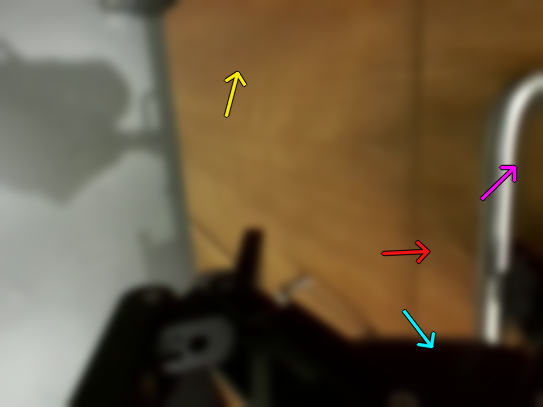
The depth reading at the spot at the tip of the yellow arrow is 43 cm.
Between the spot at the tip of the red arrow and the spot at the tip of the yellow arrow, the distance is 29 cm.
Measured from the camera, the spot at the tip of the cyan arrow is 9 cm away.
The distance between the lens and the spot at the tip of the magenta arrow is 14 cm.
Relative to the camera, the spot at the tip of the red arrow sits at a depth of 22 cm.
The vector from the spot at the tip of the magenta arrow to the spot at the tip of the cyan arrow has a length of 8 cm.
